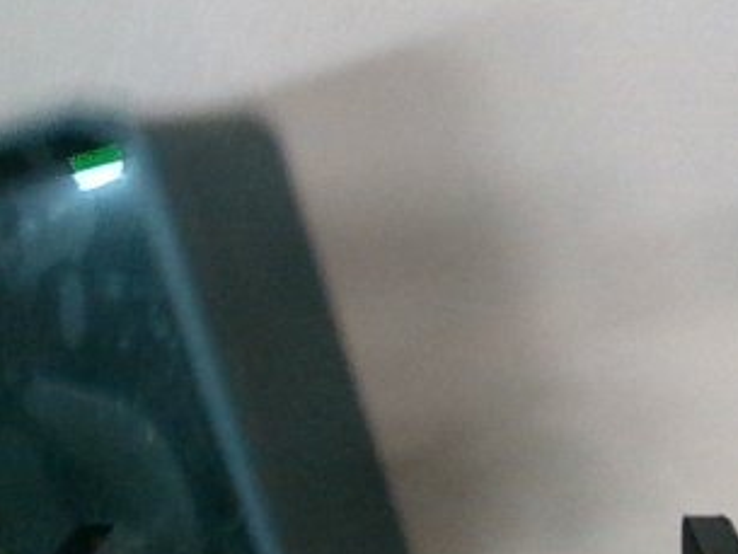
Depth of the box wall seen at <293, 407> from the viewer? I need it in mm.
about 241 millimeters
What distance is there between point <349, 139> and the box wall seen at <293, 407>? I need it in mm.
about 83 millimeters
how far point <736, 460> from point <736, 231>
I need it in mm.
about 70 millimeters
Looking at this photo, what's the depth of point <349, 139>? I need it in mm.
about 278 millimeters
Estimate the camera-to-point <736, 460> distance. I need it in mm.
about 274 millimeters
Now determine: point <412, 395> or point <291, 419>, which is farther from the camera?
point <412, 395>
